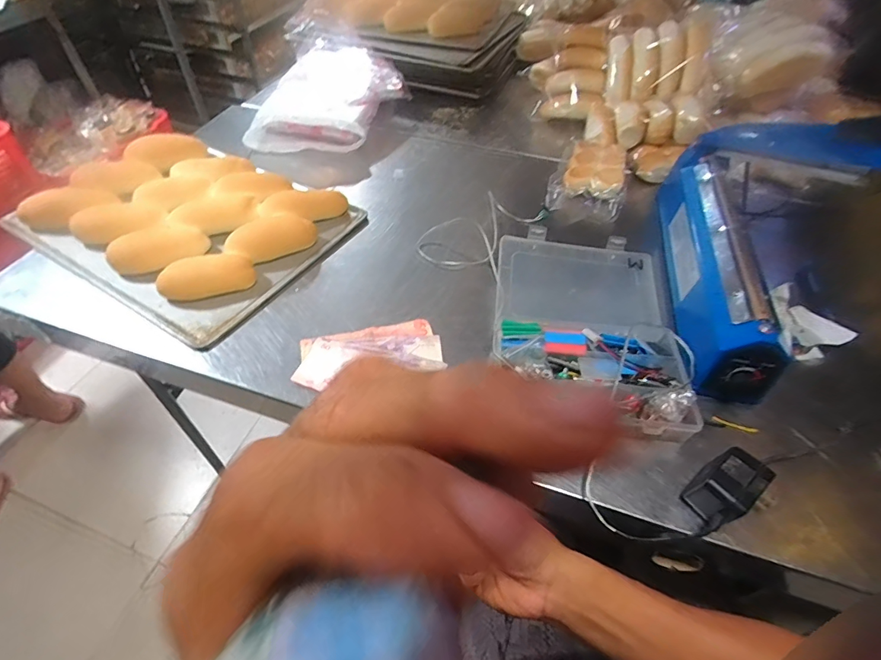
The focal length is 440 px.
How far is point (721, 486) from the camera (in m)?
0.37
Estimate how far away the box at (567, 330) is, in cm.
51.3
